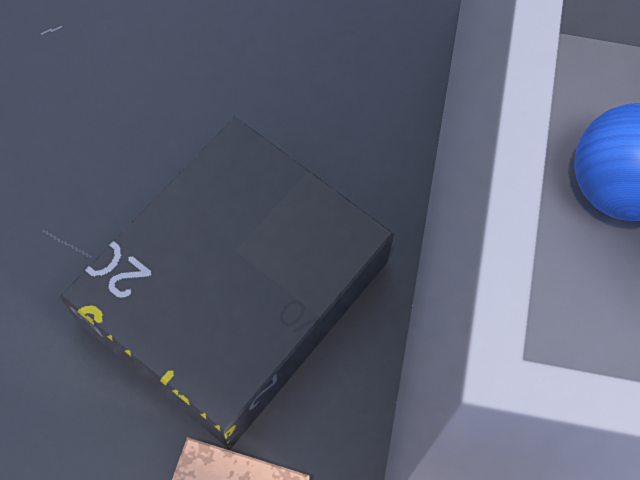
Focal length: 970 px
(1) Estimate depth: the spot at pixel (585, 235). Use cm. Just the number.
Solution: 34.1
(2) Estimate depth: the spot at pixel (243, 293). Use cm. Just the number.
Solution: 30.5
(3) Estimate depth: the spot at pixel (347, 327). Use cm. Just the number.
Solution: 33.0
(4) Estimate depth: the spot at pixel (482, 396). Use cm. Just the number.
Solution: 14.9
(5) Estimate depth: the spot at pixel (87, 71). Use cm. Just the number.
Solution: 36.5
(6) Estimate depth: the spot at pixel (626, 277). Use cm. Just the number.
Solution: 33.6
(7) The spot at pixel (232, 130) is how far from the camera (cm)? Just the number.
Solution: 32.6
